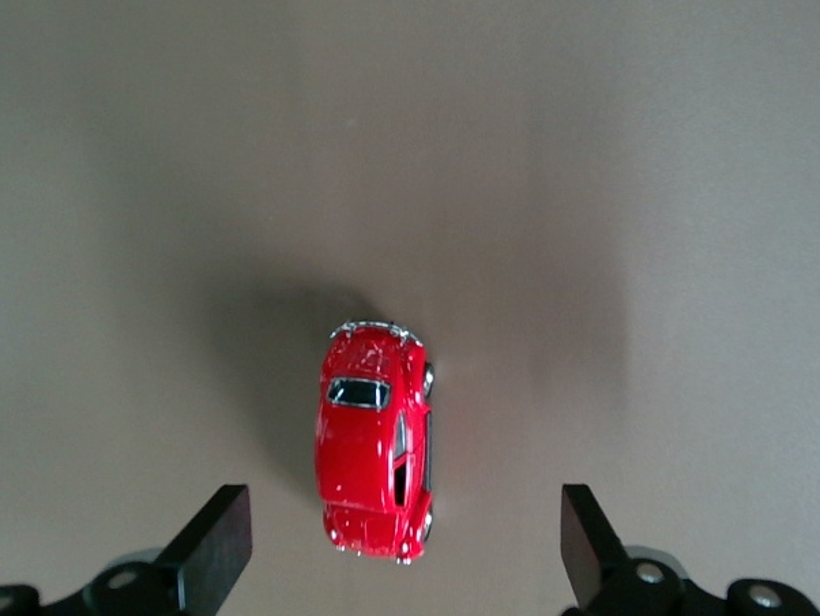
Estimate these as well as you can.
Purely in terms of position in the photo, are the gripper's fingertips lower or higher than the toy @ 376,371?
In the photo, the gripper's fingertips appear lower than the toy @ 376,371.
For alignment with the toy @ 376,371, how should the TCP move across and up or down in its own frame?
The gripper should go 0.014 meters left and 0.030 meters up.
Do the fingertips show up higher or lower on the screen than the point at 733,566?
In the picture, the fingertips appear higher than the point at 733,566.
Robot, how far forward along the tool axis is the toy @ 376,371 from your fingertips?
0.041 meters.
